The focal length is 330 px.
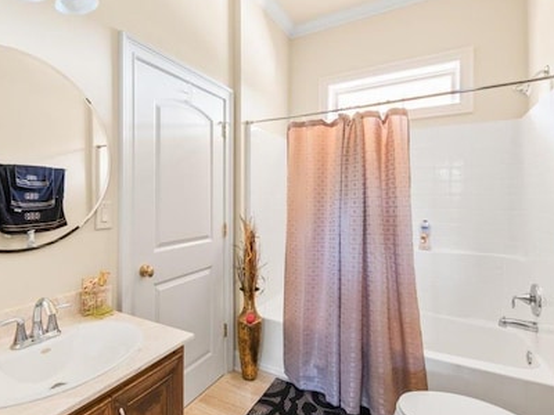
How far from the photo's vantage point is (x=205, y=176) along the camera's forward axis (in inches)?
81.9

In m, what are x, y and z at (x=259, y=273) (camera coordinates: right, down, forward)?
(-0.17, 0.51, 2.60)

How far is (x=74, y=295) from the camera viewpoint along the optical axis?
1.26m

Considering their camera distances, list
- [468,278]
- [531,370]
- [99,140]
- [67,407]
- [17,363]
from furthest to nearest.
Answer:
1. [468,278]
2. [531,370]
3. [99,140]
4. [17,363]
5. [67,407]

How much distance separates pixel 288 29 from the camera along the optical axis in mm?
3093

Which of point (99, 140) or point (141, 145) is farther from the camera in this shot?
point (141, 145)

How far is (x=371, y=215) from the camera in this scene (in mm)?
2009

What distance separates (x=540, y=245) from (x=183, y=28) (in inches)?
97.4

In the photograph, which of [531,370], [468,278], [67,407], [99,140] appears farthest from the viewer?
[468,278]

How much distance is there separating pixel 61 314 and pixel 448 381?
78.4 inches

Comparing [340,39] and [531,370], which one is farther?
[340,39]

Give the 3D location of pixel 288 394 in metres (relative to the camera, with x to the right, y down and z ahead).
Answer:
(0.05, 1.17, 2.14)

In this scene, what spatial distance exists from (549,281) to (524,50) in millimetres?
1627

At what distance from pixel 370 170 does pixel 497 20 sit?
168 centimetres

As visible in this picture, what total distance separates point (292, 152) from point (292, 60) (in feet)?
4.83

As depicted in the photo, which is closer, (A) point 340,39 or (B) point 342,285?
(B) point 342,285

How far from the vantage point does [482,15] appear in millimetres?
2643

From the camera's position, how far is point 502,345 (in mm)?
2485

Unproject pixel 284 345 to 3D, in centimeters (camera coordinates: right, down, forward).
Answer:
(2, 91, 225)

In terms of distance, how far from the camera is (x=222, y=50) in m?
2.23

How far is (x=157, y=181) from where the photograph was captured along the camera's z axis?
1708 millimetres

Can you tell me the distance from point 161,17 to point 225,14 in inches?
27.1

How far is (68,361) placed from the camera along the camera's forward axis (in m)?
1.07
